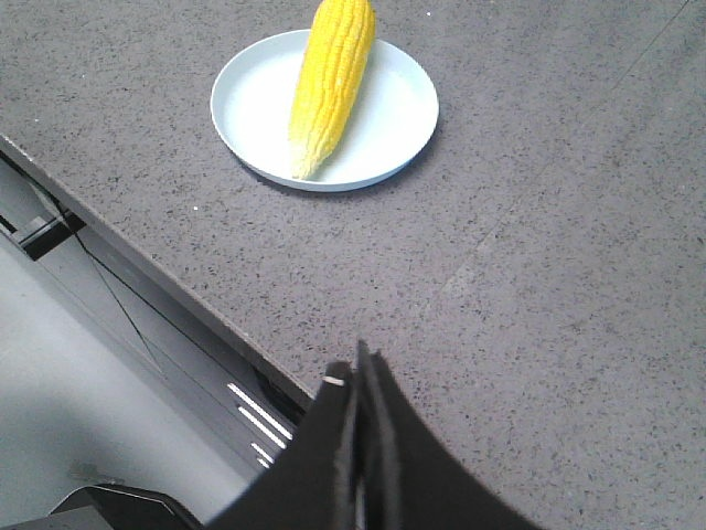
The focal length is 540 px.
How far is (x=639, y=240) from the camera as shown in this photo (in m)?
0.403

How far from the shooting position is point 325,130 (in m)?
0.403

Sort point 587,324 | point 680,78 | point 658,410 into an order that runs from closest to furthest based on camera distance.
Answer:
point 658,410 → point 587,324 → point 680,78

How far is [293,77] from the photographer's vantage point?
478mm

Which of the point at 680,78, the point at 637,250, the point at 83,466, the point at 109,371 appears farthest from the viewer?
the point at 109,371

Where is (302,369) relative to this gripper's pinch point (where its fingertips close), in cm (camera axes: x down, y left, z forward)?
(4.0, 3.2, 21.9)

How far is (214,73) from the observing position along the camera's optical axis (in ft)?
1.581

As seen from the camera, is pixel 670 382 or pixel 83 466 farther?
pixel 83 466

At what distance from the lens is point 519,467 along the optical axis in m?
0.309

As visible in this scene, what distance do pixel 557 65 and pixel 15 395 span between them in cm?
120.1

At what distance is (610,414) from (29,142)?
1.492 feet

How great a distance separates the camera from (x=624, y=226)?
16.09 inches

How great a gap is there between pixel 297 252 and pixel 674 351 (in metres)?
0.256

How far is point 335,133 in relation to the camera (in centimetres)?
41.0

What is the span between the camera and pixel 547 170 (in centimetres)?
43.7

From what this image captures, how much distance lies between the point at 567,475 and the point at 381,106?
1.014ft

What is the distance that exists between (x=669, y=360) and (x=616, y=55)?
317mm

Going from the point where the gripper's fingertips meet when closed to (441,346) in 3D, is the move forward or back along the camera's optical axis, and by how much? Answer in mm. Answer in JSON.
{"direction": "forward", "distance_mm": 232}

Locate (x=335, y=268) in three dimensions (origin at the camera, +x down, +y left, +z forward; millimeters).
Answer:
(12, 9, 376)

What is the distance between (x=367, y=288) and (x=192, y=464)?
0.885m

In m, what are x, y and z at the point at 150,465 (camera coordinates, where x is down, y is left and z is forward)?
(0.422, 0.394, 1.085)

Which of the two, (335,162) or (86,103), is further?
(86,103)

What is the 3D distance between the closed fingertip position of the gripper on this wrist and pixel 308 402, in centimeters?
22.7

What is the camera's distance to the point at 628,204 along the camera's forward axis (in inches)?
16.60

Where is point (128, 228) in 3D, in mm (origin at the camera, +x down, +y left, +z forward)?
(-17, 157, 387)

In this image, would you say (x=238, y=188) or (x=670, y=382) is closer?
(x=670, y=382)

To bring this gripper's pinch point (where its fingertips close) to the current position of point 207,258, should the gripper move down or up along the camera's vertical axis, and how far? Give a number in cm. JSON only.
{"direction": "up", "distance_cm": 2.7}
